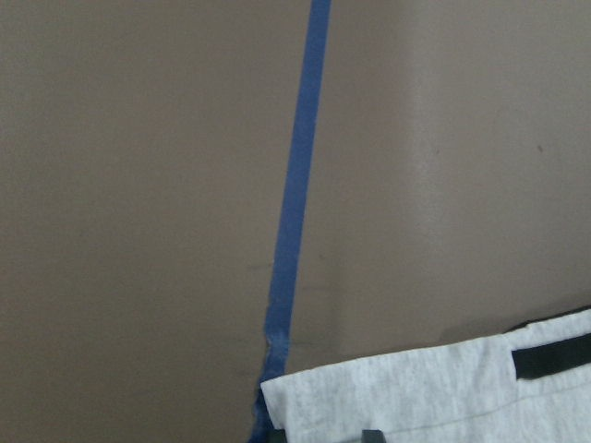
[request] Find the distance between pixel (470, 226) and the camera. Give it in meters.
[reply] 0.193 meters
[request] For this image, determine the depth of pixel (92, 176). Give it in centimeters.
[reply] 17.0 centimeters
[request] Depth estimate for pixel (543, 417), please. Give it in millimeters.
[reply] 168 millimeters
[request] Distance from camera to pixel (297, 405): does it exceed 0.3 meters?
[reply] no
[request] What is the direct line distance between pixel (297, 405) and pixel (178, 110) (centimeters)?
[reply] 12.9 centimeters
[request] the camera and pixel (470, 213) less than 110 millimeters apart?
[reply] no
